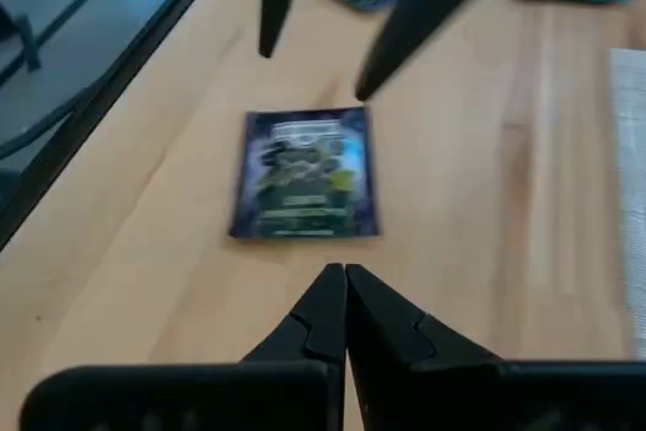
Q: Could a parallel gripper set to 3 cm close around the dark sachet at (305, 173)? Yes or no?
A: no
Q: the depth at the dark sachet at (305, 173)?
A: approx. 18.7 cm
